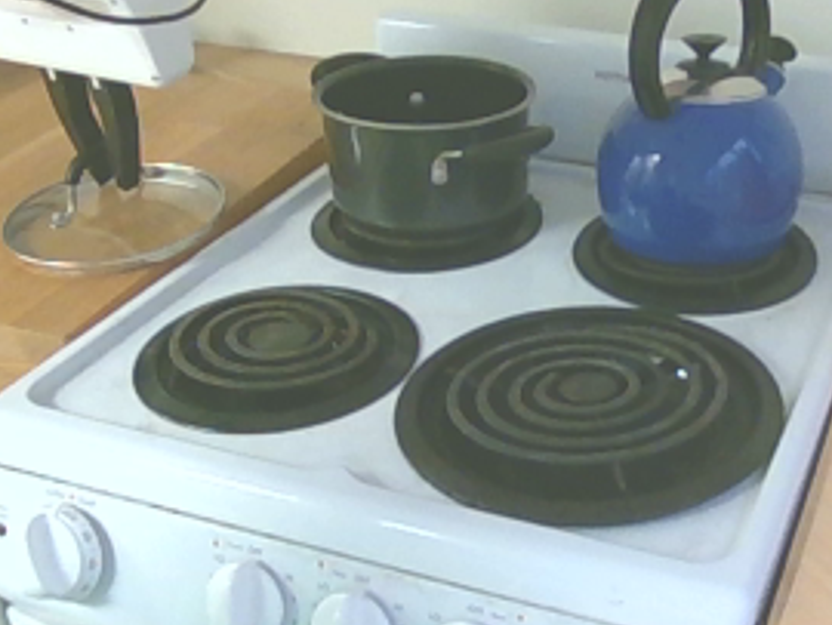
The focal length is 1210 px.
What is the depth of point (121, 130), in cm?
88.4
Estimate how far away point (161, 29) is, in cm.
80.7
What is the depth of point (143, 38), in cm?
79.9
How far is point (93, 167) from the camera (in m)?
0.923
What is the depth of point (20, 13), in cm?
84.9
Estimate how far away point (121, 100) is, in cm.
87.3
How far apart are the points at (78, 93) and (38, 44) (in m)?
0.047
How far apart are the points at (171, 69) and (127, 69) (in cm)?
3.3
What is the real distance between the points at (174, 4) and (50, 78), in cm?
13.7
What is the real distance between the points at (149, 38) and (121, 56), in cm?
3.6
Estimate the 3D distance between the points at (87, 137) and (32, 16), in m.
0.097
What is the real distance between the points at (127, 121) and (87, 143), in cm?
4.9
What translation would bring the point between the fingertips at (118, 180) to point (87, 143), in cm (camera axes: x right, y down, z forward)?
-1.7, -2.5, -1.7
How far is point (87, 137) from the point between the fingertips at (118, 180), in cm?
3.8
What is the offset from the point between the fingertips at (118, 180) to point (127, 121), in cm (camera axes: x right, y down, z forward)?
2.3, -3.6, -4.3
